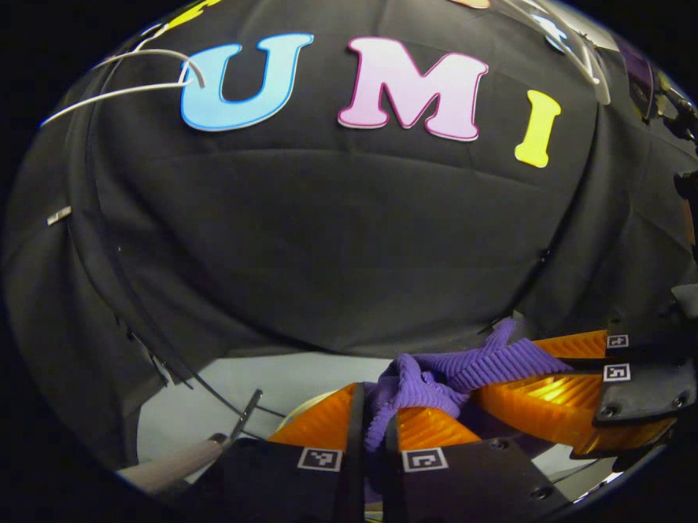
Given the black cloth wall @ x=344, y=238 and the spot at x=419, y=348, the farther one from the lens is the spot at x=419, y=348.
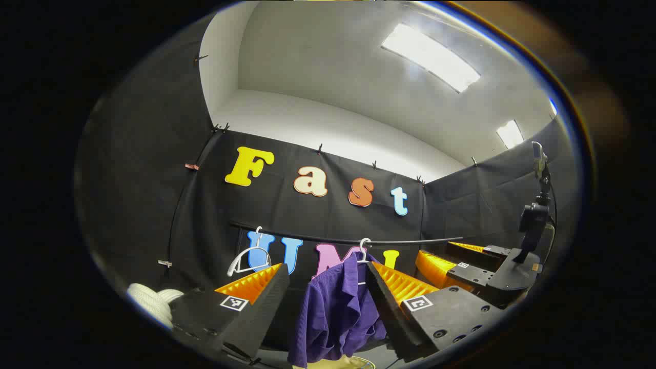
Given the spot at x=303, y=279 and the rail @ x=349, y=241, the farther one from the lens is the spot at x=303, y=279.
